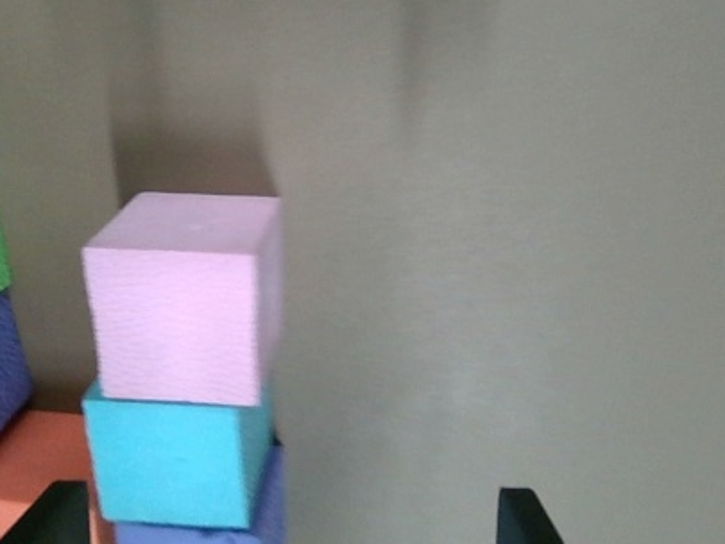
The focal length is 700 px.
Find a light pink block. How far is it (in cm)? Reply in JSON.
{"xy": [183, 269], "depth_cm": 22.7}
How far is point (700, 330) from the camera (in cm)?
29.6
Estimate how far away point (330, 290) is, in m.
0.302
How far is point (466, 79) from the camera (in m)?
0.264
